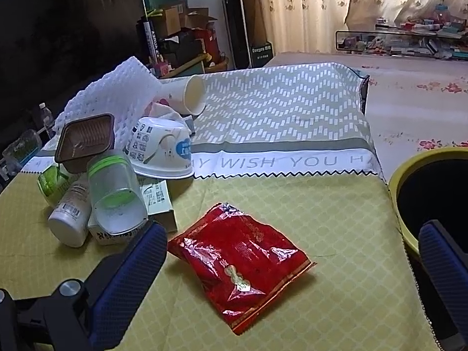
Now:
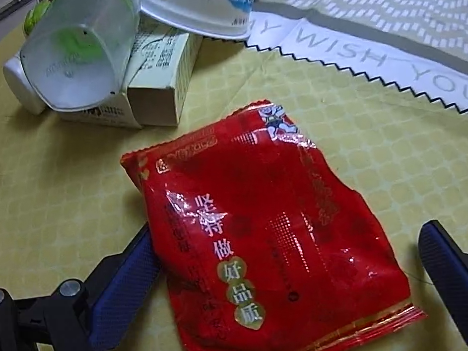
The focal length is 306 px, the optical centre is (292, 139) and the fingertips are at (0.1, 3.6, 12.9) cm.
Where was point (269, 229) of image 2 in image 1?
[238, 250]
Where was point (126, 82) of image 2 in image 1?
[147, 212]
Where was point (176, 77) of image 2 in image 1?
[171, 204]
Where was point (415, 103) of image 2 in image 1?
[295, 180]
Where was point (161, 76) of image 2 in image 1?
[163, 205]
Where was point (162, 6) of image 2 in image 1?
[145, 167]
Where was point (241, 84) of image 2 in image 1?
[201, 200]
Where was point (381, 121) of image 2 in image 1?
[278, 196]
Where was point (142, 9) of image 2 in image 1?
[135, 171]
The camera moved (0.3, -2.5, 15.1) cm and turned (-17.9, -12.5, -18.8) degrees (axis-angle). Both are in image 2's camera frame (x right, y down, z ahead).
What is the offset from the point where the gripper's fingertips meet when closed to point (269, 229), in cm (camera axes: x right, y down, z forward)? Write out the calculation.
Same point in image 1: (238, 250)
Lens distortion: too large to triangulate
Depth by eye ≈ 9.5 cm
Right of the camera = (x - centre x) * depth / focal length = (269 - 292) * 9.5 / 306 = -0.7 cm
Down from the camera = (y - centre y) * depth / focal length = (229 - 139) * 9.5 / 306 = 2.8 cm
From the fingertips = (right, down, depth) - fingertips = (-0.7, 2.8, 9.5) - (0.1, 3.6, 12.9) = (-0.8, -0.8, -3.4) cm
Would the fingertips close on that exact spot? maybe
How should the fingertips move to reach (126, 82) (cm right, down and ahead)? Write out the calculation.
Same point in image 1: (147, 212)
Lens distortion: too large to triangulate
Depth by eye ≈ 13.7 cm
Right of the camera ≈ -8.4 cm
Down from the camera ≈ -2.9 cm
From the fingertips = (right, down, depth) - fingertips = (-8.4, -2.9, 13.7) - (0.1, 3.6, 12.9) = (-8.5, -6.5, 0.8) cm
Would the fingertips close on that exact spot? no
